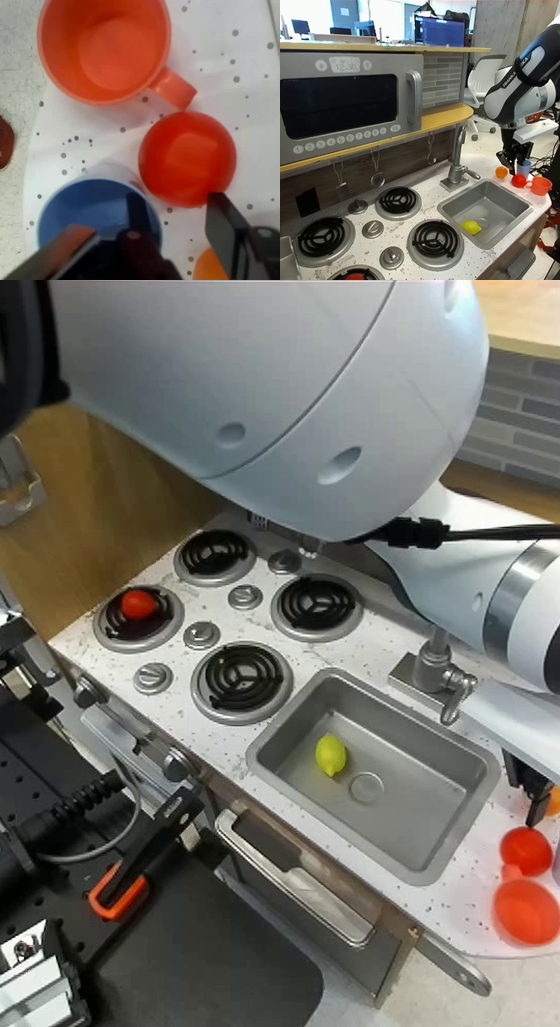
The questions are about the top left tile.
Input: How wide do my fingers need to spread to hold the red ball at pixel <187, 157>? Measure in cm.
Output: It measures about 4.5 cm.
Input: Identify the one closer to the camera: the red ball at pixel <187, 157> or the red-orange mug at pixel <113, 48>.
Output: Should be the red ball.
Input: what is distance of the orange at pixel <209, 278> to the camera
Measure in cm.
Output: Its depth is about 17.7 cm.
